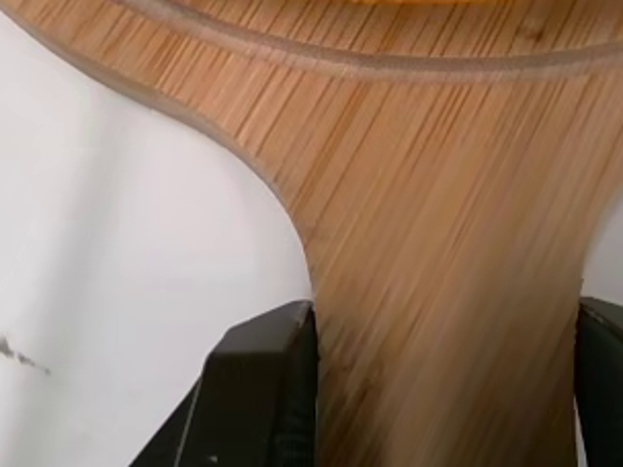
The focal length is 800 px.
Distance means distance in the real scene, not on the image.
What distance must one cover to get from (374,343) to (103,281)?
4.4cm

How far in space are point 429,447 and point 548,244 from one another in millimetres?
28

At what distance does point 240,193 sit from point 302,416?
47 millimetres

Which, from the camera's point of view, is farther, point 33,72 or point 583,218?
point 33,72

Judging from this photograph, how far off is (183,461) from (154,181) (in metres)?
0.062

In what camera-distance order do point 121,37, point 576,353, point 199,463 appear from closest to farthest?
point 199,463
point 576,353
point 121,37

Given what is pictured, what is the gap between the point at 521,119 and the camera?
3.90 inches

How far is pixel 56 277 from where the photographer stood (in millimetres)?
119

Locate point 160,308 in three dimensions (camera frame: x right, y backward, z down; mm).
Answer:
(-21, -116, 11)

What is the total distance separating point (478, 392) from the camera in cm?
9.1

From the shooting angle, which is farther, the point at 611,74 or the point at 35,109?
the point at 35,109

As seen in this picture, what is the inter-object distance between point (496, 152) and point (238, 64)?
0.036m

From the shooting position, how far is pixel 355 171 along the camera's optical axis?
0.331ft

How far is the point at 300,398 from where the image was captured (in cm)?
8.2

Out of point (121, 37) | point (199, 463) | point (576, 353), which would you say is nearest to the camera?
point (199, 463)

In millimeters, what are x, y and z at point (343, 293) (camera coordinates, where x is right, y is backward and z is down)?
(4, -97, 7)

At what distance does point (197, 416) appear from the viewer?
71 mm

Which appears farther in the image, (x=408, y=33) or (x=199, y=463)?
(x=408, y=33)

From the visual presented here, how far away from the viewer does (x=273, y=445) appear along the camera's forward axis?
68 millimetres

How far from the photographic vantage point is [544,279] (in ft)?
0.307

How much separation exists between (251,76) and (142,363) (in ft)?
0.138

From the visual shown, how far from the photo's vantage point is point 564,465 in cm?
8.8

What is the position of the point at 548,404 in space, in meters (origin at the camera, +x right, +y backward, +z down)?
(0.027, -0.090, 0.020)
